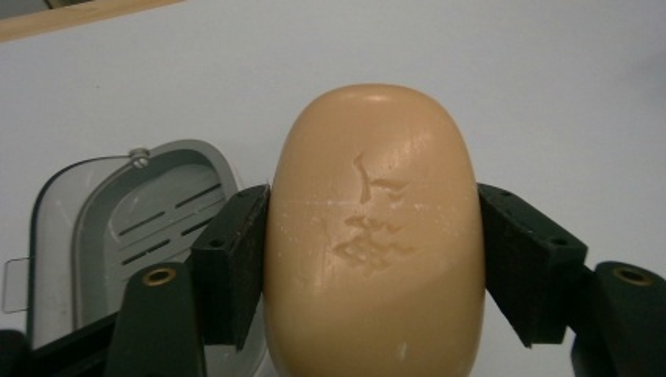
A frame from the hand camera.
<question>At which pixel can you see the grey soap dish, and how far away, in centimetres?</question>
<answer>(118,220), 17.5 centimeters</answer>
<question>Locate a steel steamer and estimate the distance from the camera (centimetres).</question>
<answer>I can't find the steel steamer in this picture.</answer>
